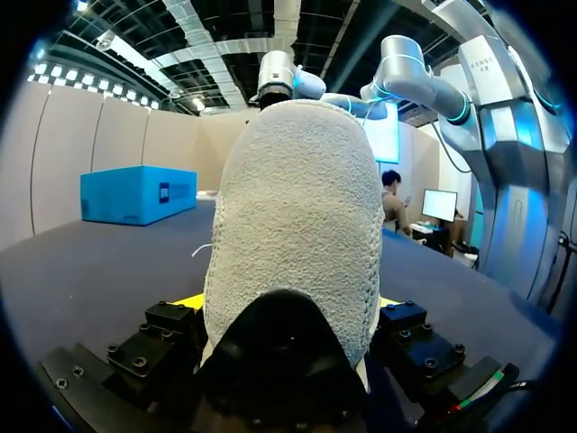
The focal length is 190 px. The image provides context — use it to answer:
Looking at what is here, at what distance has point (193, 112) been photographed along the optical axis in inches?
189.92

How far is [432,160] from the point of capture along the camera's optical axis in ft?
7.042

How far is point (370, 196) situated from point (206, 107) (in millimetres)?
6524

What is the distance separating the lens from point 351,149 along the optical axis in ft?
0.198

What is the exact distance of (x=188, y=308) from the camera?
69 mm

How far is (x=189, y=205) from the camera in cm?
63.7

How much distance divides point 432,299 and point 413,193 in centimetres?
253.6

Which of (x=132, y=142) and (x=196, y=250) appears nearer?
(x=196, y=250)

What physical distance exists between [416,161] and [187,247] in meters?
2.762

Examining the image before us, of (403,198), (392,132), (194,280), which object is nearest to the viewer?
(194,280)

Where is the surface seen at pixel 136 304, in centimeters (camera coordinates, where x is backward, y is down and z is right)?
(-11.4, 7.1, -12.9)

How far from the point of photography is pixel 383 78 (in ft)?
1.132

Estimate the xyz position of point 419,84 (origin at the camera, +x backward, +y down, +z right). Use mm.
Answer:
(-290, -337, 327)

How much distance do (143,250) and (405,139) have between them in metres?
2.697

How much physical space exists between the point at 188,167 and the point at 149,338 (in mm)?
2879

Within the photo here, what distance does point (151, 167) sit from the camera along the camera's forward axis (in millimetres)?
357

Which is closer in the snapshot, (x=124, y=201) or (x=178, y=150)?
(x=124, y=201)

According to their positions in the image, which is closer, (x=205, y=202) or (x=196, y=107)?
(x=205, y=202)

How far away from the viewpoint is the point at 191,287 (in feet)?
0.535

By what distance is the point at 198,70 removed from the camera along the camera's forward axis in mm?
3267

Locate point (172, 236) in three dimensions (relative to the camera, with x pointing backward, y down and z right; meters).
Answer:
(-0.308, 0.029, -0.212)

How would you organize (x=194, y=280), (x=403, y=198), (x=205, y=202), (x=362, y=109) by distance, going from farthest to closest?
(x=403, y=198) → (x=205, y=202) → (x=362, y=109) → (x=194, y=280)

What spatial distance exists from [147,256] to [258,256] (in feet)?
0.794
